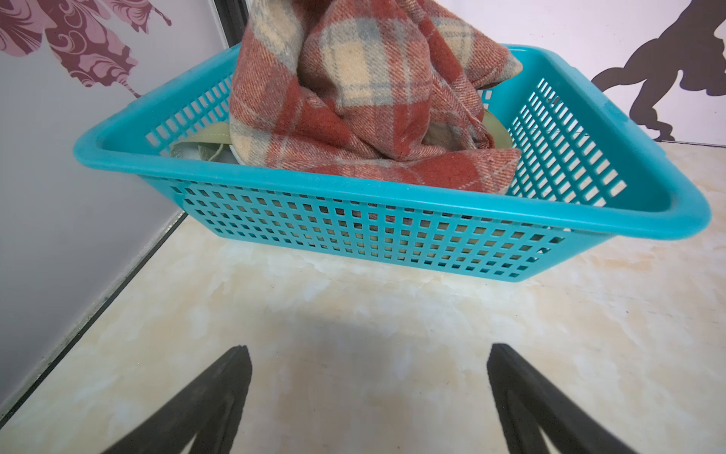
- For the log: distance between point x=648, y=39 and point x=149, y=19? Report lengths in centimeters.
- approx. 59.8 cm
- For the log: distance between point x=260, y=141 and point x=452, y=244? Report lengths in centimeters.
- approx. 14.6 cm
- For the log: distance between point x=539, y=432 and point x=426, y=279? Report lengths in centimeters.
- approx. 13.5 cm
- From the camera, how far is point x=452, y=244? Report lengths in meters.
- approx. 0.169 m
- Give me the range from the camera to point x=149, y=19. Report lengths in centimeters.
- approx. 26.9 cm
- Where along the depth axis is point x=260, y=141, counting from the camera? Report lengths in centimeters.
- approx. 17.4 cm
